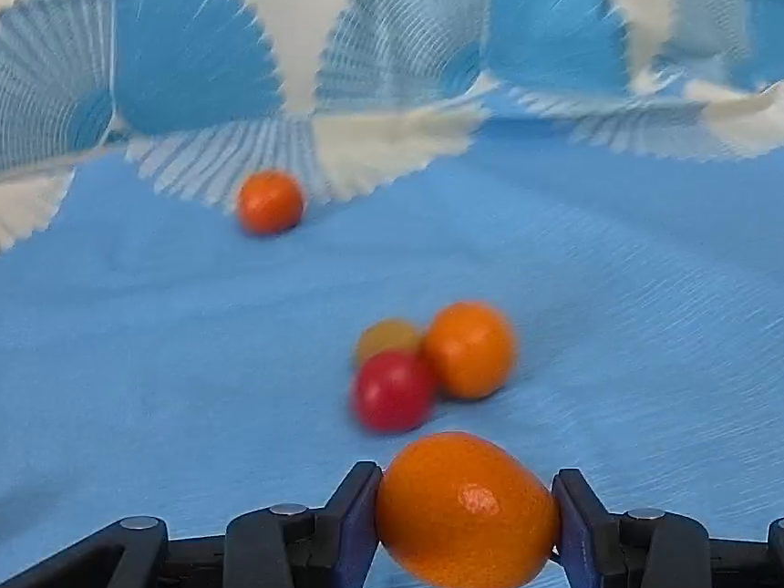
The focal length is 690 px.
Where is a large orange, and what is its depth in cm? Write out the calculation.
Pixel: (464, 515)
Edges: (383, 480), (550, 551)
Apparent size = √((550 − 383)² + (551 − 480)²) = 181 px
Actual size ≈ 3.4 cm
Depth = focal length × actual size / apparent size = 690 × 3.4 / 181 = 13.0 cm
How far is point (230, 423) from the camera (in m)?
0.250
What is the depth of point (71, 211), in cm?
39.1
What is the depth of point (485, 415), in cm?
25.4
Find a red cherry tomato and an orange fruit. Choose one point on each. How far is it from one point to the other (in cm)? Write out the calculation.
Red cherry tomato: pixel (393, 392), depth ≈ 24.7 cm
Orange fruit: pixel (469, 346), depth ≈ 25.7 cm
Difference in the image plane ≈ 3.2 cm
Depth difference = 25.7 − 24.7 = 1.0 cm
Total distance = √(difference in the image plane² + depth difference²) = √(3.2² + 1.0²) = 3.4 cm
